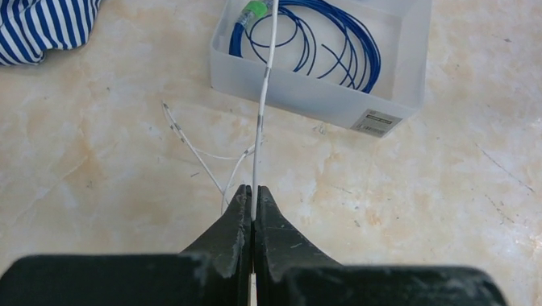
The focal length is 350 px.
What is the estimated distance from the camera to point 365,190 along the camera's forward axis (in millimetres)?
304

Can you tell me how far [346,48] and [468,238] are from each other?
204 millimetres

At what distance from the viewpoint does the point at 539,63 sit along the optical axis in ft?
1.260

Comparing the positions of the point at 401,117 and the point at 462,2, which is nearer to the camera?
the point at 401,117

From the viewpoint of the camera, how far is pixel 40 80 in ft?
0.960

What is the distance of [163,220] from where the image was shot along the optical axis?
0.269 m

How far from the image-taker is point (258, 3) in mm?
332

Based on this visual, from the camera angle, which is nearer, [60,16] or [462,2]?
[60,16]

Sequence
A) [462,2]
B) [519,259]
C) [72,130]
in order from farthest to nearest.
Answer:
1. [462,2]
2. [519,259]
3. [72,130]

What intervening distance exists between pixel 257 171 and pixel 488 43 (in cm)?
29.6

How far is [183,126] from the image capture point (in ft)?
0.979

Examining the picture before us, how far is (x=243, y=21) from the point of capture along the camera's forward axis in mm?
324

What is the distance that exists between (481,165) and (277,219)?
29.6 cm

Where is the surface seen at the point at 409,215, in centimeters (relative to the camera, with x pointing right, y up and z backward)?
(11.7, -5.3, -30.2)

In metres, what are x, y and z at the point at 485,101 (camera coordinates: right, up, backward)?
(0.213, 0.051, -0.356)

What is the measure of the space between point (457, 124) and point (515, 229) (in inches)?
4.13

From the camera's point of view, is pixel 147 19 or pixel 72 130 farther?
pixel 147 19

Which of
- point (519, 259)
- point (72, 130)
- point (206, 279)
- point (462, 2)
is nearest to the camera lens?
point (206, 279)

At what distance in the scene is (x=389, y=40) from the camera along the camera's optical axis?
0.363 metres

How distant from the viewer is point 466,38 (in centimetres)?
38.1

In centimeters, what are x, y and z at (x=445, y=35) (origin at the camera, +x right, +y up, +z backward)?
(18.7, 12.7, -37.9)

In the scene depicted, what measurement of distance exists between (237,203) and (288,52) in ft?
0.804

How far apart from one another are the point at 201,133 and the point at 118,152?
0.230ft
